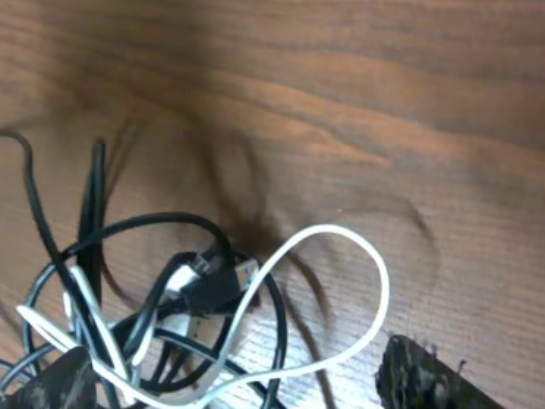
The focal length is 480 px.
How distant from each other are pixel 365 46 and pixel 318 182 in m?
0.071

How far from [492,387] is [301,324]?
0.086m

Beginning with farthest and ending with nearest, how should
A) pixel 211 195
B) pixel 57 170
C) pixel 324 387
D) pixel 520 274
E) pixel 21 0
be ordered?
pixel 21 0 → pixel 57 170 → pixel 211 195 → pixel 324 387 → pixel 520 274

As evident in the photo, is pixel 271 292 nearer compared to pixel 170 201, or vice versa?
pixel 271 292

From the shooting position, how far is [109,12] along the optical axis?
0.301m

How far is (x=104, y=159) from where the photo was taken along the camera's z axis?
0.289 meters

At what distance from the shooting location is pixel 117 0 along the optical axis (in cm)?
29.9

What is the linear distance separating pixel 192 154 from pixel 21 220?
138mm

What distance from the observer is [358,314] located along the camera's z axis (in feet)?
0.753

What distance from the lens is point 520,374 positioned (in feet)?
0.672

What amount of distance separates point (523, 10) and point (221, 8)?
15.0 cm

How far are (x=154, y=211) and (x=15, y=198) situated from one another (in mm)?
116

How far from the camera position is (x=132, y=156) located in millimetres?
283

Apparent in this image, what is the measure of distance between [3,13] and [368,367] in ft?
1.132

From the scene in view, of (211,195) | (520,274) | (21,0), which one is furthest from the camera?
(21,0)

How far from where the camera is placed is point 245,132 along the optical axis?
259 mm

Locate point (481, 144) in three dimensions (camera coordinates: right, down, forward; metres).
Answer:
(0.091, -0.026, 0.220)

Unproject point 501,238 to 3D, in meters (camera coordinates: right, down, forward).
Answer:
(0.097, 0.015, 0.213)

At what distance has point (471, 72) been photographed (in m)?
0.224

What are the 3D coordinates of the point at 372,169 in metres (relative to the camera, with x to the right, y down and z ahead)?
(0.047, -0.017, 0.234)

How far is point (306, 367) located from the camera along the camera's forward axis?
8.82 inches

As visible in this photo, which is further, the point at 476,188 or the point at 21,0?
the point at 21,0
